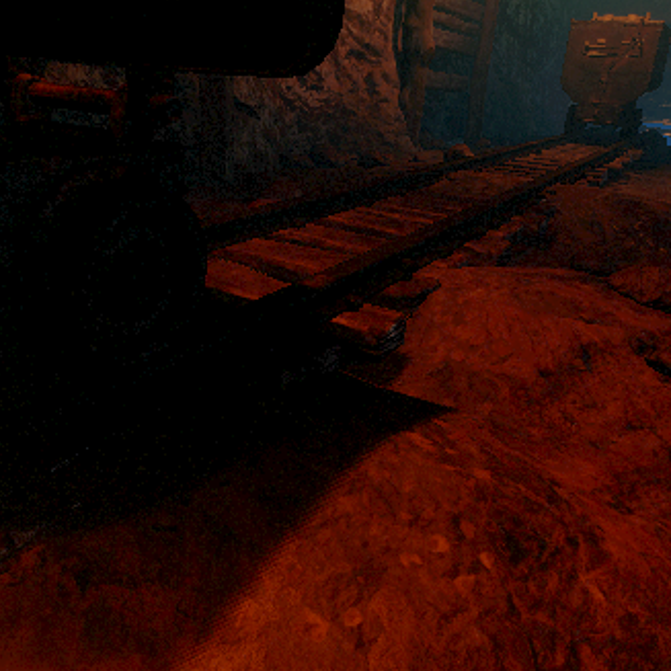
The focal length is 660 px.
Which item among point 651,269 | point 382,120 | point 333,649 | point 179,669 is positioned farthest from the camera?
point 382,120

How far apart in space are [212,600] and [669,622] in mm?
770

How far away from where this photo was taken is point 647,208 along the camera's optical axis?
430 cm

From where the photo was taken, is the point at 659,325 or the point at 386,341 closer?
the point at 386,341

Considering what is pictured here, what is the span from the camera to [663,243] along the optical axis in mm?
3894

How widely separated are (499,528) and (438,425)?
0.40 m

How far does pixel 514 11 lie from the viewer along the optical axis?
11909 millimetres

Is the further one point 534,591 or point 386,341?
point 386,341

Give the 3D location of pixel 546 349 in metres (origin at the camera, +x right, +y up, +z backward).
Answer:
(0.66, -0.04, -2.09)

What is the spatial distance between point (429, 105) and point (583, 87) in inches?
117

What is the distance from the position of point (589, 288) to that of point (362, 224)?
3.69 ft

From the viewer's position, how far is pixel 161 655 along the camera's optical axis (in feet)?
2.97

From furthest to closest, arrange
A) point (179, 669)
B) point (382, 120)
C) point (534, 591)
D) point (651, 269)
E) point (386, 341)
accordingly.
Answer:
point (382, 120)
point (651, 269)
point (386, 341)
point (534, 591)
point (179, 669)

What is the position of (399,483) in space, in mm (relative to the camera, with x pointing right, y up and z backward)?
(120, -279, -1285)

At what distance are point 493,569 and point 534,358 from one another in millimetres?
1029

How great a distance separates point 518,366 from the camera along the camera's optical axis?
202 cm

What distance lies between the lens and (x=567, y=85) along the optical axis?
807cm

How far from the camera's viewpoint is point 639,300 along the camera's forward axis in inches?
96.4

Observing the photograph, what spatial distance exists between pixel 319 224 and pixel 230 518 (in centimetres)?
235

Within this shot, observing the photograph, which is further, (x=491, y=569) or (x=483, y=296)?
(x=483, y=296)

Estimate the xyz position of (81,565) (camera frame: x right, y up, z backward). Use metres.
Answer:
(-0.39, -0.35, -1.01)

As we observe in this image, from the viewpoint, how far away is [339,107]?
744 centimetres

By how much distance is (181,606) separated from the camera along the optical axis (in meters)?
0.97
